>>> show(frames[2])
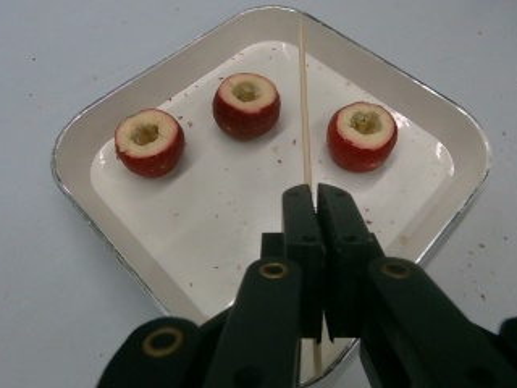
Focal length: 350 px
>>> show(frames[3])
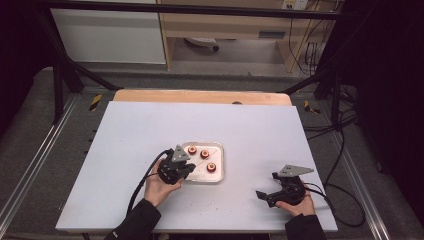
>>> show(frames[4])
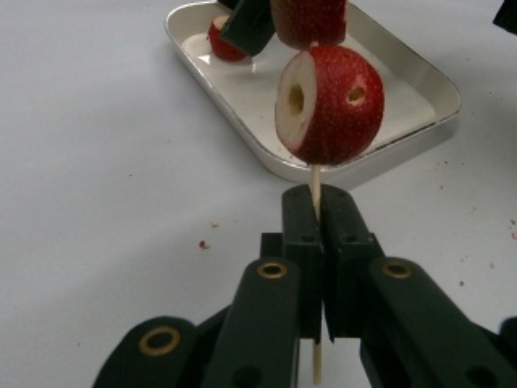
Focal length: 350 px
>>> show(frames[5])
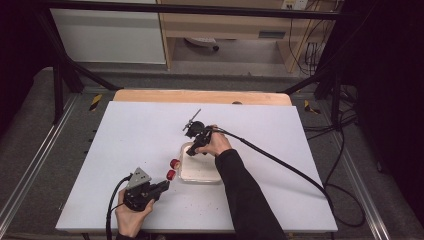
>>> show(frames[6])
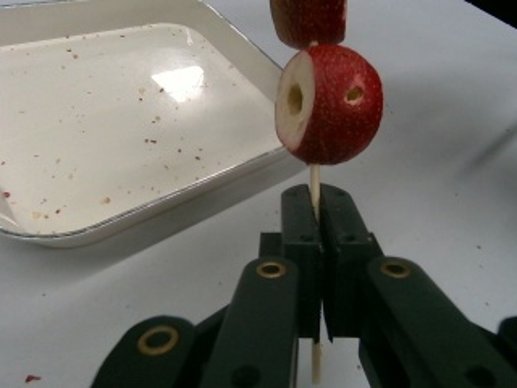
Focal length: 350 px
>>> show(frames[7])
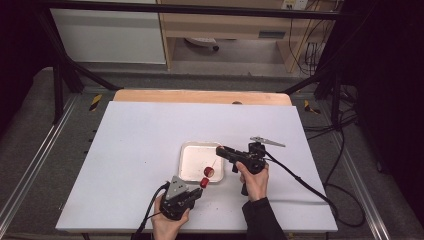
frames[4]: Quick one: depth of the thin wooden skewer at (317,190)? It's roughly 3.7 in from the lens.
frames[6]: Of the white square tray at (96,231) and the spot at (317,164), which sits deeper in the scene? The farther one is the white square tray at (96,231).
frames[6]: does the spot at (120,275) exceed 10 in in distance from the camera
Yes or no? No.
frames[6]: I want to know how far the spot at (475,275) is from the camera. It's about 6.1 in away.
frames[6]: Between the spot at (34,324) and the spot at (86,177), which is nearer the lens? The spot at (34,324) is closest.
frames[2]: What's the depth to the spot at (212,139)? Looks like 6.8 in.
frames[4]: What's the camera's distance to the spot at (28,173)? About 6.1 in from the camera.
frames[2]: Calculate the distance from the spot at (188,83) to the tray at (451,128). About 5.3 in apart.
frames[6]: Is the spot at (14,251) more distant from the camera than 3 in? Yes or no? Yes.
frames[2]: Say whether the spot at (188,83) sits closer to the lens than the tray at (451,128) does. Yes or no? No.
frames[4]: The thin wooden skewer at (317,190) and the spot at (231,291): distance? Looks like 2.5 in.
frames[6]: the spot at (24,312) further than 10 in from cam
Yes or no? No.
